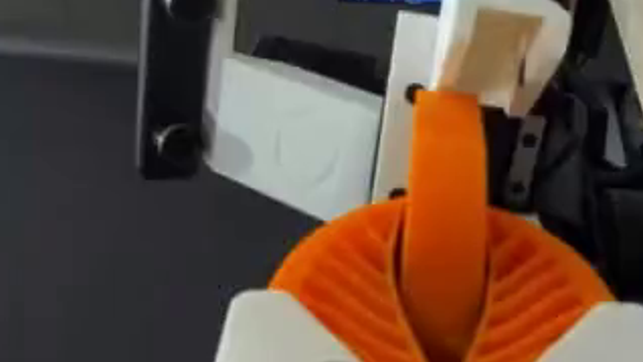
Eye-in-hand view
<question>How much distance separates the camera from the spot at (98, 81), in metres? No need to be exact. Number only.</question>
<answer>3.54</answer>
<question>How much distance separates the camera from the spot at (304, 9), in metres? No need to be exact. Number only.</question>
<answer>3.37</answer>
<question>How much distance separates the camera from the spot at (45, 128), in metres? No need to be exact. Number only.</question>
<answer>3.31</answer>
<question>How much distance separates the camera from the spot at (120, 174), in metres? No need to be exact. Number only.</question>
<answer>3.12</answer>
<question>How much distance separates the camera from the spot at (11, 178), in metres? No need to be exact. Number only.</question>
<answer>3.10</answer>
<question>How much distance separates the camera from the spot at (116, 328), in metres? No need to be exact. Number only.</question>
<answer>2.59</answer>
